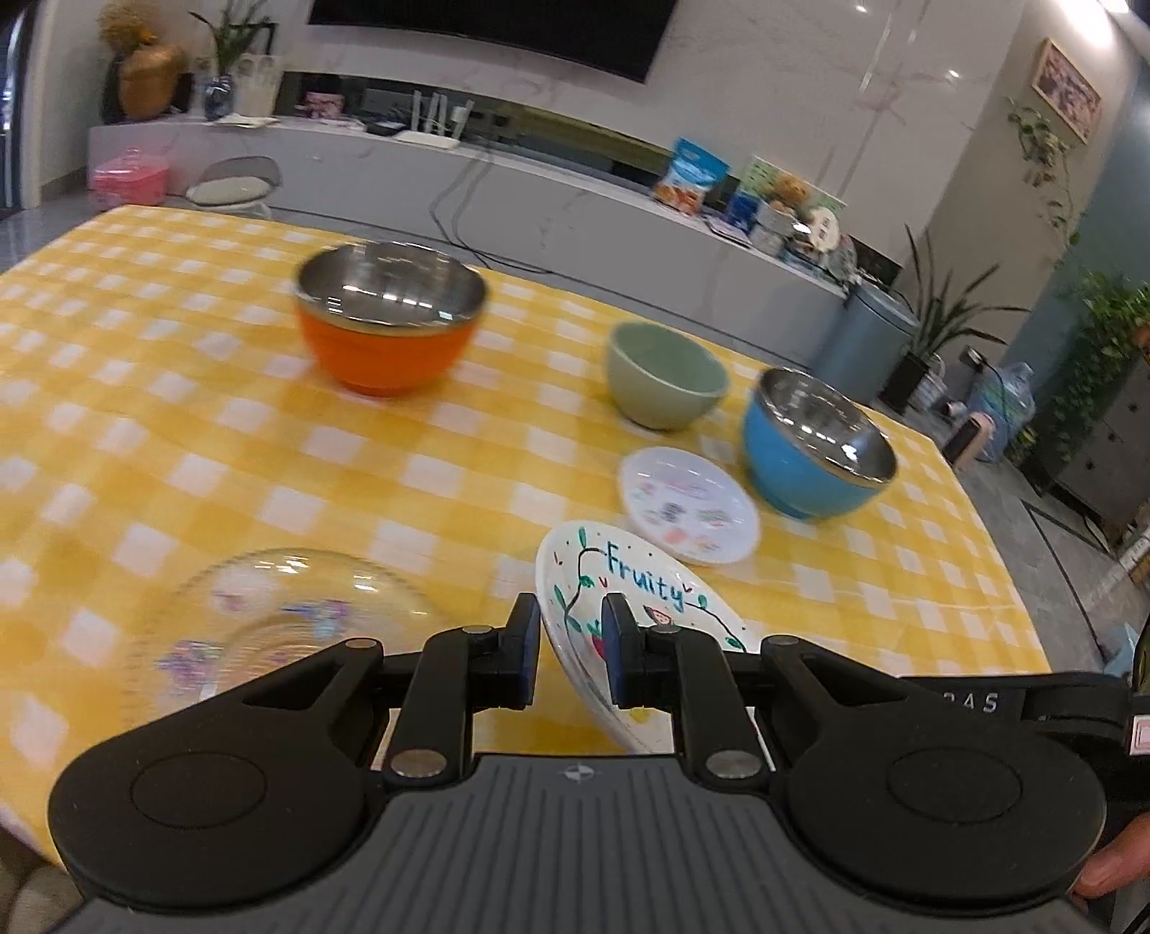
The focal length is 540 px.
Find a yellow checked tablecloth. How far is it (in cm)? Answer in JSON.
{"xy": [180, 446], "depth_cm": 24.4}
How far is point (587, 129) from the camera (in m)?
1.516
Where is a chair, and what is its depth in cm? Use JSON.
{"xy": [231, 191], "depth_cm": 105.2}
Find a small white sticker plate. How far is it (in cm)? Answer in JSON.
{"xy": [687, 504], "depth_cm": 34.2}
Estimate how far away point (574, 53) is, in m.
1.265
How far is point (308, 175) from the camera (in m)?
1.402
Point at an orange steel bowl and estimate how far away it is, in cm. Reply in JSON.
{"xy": [389, 327], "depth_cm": 26.7}
